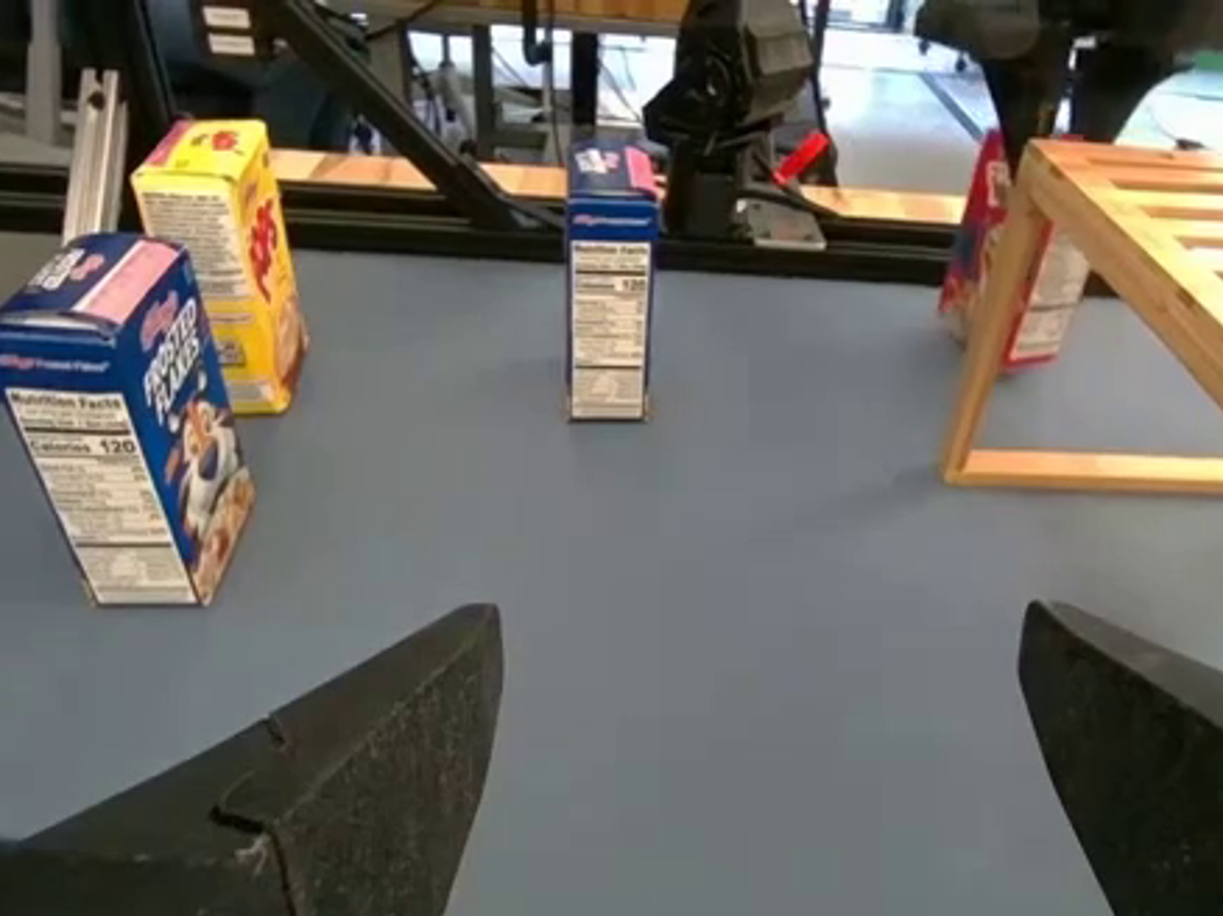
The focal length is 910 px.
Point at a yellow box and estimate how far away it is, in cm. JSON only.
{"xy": [205, 180], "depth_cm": 38.2}
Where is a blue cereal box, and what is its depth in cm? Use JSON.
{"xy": [99, 339], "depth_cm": 28.2}
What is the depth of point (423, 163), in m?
0.58
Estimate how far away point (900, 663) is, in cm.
36.4
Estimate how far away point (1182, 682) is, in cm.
8.1
